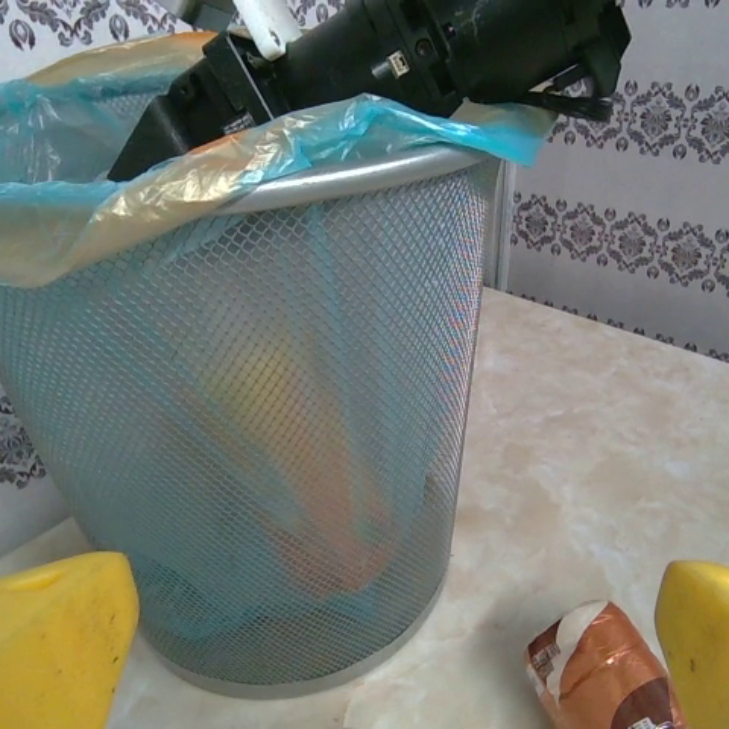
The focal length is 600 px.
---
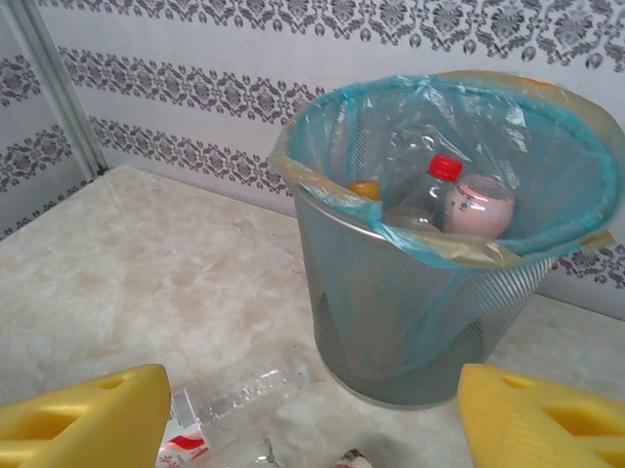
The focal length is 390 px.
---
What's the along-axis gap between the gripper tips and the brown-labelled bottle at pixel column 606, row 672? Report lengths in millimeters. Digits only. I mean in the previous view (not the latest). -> 114
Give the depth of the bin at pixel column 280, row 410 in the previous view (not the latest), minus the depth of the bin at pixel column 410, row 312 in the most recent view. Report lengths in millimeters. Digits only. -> -86
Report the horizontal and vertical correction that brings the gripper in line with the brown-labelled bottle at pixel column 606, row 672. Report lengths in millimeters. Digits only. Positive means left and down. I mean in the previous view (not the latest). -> (-97, 170)
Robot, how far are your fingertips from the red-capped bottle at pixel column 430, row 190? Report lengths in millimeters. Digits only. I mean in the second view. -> 328
